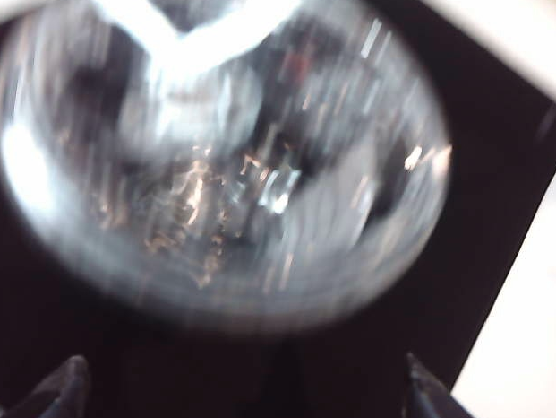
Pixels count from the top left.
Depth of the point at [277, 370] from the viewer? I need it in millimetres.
The point at [277, 370] sits about 169 millimetres away.
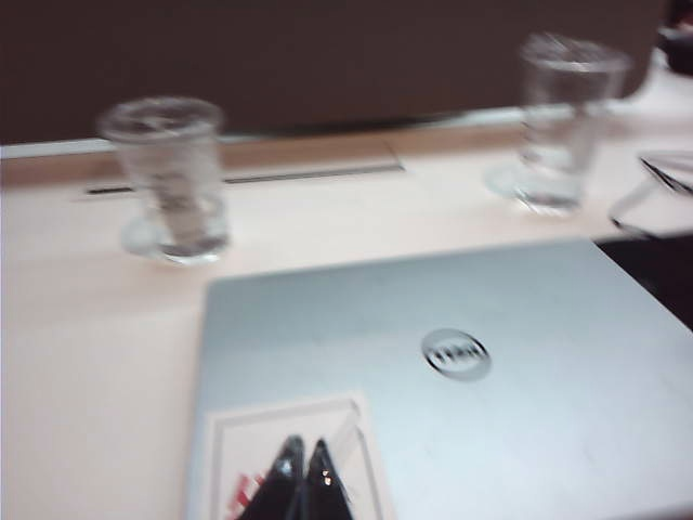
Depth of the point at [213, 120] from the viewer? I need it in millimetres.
The point at [213, 120] sits about 406 millimetres away.
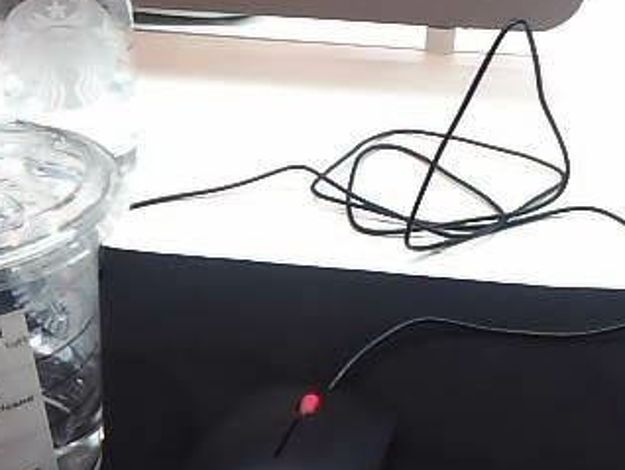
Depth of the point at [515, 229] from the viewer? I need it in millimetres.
The point at [515, 229] sits about 457 millimetres away.
